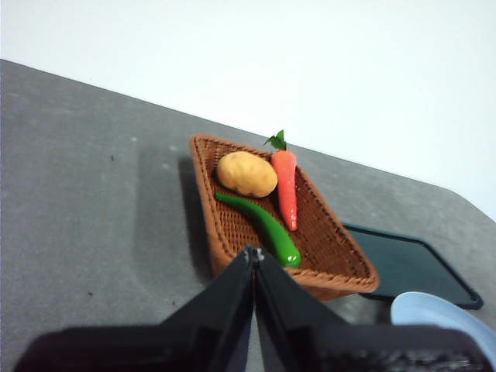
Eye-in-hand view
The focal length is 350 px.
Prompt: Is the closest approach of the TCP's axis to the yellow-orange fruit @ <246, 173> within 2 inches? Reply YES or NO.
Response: NO

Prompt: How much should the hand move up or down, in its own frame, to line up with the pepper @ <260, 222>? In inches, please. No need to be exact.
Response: 5 inches down

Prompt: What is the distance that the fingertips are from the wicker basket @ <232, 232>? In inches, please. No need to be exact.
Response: 12 inches

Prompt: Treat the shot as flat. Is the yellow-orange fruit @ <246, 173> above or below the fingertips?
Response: above

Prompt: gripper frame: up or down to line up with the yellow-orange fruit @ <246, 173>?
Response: down

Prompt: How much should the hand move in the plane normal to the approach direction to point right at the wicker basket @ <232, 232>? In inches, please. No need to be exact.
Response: 1 inch left, then 5 inches down

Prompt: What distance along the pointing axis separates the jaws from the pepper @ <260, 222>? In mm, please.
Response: 286 millimeters

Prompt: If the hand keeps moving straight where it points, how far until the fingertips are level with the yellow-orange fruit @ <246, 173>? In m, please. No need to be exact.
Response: 0.36 meters

